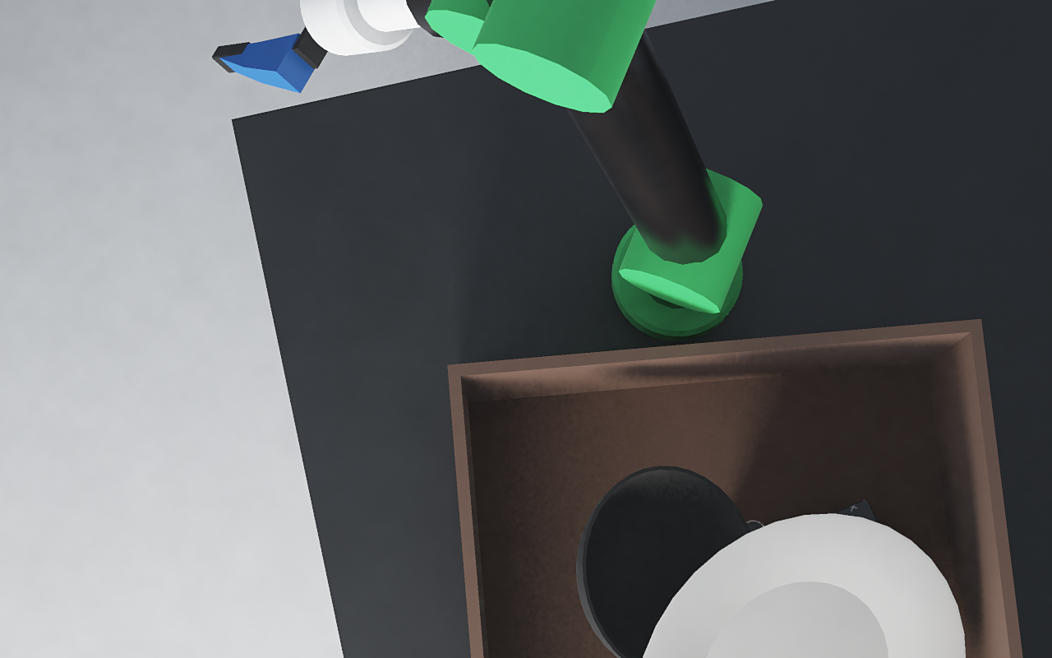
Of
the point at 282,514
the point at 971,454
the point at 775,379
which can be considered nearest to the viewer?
the point at 971,454

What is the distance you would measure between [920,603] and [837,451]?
188 millimetres

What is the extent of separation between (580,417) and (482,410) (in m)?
0.08

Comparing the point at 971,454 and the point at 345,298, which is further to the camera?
the point at 345,298

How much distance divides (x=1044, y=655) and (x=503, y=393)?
48.7 cm

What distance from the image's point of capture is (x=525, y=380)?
5.108 feet

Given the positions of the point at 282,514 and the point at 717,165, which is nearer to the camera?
the point at 717,165

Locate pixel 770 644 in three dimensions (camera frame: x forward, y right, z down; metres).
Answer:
(1.482, 0.180, 0.232)

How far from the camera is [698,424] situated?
5.449 feet

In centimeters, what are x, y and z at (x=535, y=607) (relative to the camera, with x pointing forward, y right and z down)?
(163.8, 0.8, 22.6)

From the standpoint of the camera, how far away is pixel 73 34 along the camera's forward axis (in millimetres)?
2567

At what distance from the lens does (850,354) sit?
1.57 meters

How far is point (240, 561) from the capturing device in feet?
8.08

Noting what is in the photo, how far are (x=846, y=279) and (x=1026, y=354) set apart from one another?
161 millimetres

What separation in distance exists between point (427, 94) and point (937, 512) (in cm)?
54.8

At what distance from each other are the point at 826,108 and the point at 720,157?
10.0 cm

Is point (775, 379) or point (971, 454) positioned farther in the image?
point (775, 379)

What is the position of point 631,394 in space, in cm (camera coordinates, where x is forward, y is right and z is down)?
(166.5, 8.7, 5.4)

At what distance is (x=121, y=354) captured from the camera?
2.50 metres

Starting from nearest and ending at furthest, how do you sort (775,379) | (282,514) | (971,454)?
(971,454) → (775,379) → (282,514)

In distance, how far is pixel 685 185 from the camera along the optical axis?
1.32 metres

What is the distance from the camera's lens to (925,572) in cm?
149.5

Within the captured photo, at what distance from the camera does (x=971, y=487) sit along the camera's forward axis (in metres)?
1.55
